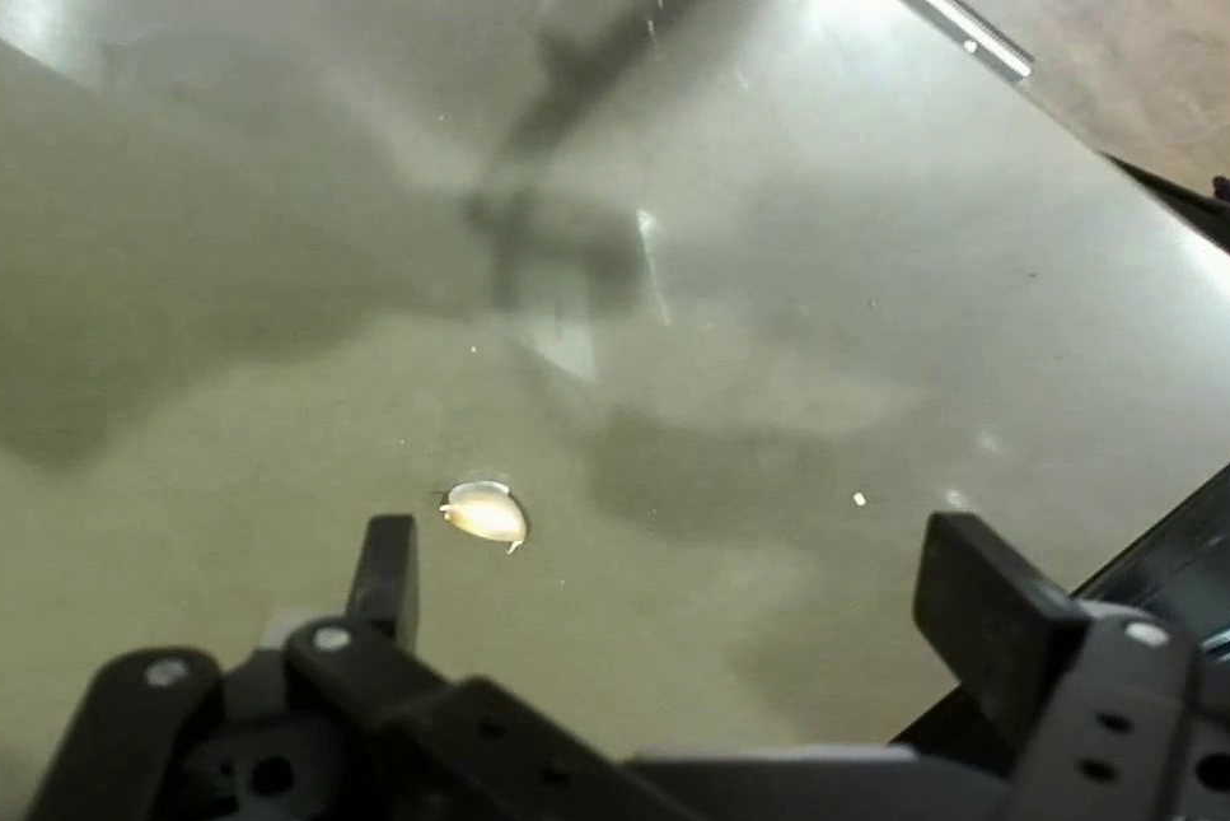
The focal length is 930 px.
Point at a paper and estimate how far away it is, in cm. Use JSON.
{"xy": [490, 514], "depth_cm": 33.4}
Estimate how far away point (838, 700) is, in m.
0.38
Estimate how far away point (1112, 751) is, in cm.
8.8
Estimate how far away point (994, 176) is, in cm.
27.0
